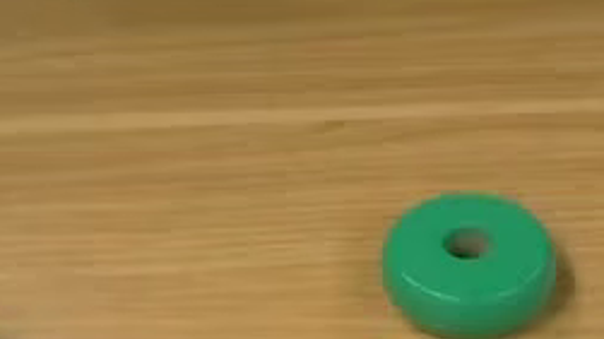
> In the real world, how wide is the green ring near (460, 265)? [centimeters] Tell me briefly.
Looks like 5.6 cm.
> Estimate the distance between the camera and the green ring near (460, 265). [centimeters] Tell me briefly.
Roughly 30.7 cm from the viewpoint.
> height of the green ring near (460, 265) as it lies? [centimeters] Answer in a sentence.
I'd say 2.1 cm.
